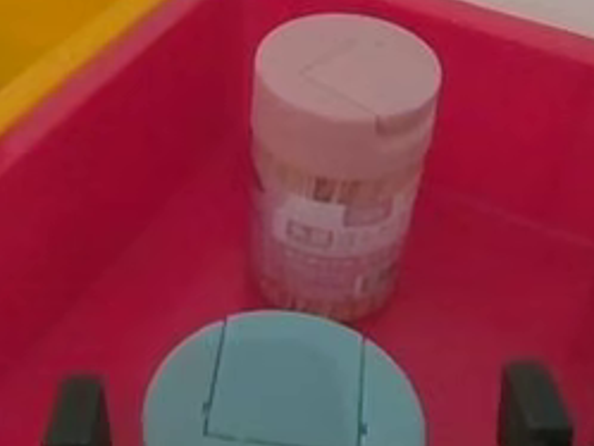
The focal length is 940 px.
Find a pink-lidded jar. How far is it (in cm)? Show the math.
Position in the image: (339, 163)
Endpoints: (252, 152), (420, 176)
Span in pixels = √((420 - 252)² + (176 - 152)²) = 170 px
Physical span ≈ 4.6 cm
Distance = focal length · physical span / span in pixels = 940 · 4.6 / 170 = 25.4 cm
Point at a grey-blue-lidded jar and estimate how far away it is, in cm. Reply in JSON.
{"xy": [282, 432], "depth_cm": 16.0}
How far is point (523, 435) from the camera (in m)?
0.16
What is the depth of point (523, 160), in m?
0.31
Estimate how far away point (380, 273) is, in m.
0.28
